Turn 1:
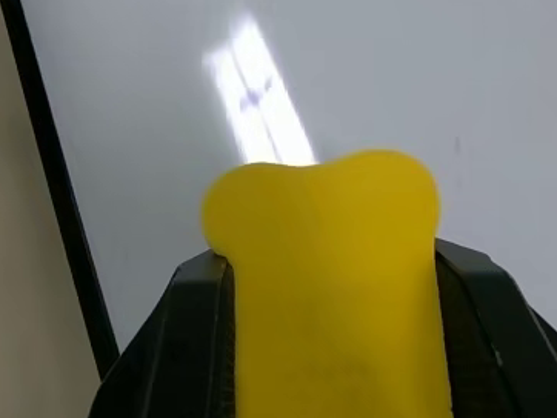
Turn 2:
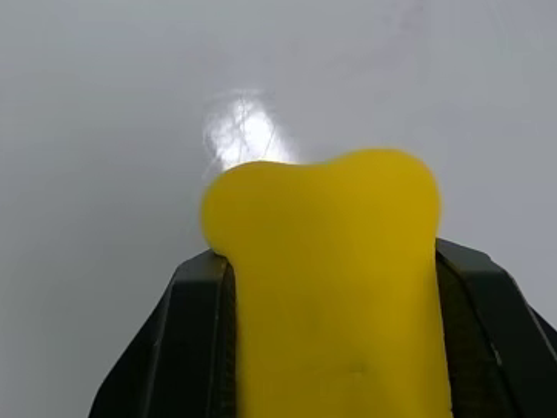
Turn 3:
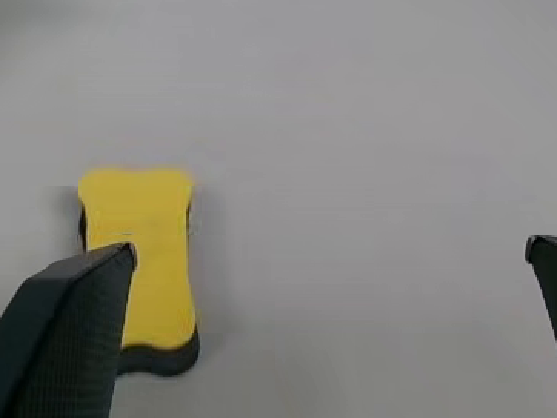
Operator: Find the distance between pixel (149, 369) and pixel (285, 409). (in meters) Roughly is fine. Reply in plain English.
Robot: That's roughly 0.04 m.
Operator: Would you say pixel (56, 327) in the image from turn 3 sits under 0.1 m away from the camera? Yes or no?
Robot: yes
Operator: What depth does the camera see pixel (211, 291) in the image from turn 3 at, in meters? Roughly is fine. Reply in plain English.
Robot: Looks like 0.19 m.
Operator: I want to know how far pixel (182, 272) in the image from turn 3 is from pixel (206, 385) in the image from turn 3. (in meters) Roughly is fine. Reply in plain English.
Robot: roughly 0.03 m
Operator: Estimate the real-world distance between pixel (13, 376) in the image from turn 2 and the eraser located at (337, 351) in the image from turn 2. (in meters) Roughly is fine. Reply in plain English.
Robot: 0.06 m
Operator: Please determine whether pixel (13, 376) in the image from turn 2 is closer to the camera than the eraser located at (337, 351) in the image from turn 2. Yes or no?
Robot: no
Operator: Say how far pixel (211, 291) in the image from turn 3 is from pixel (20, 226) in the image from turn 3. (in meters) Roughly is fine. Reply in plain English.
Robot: Around 0.06 m, point to point.
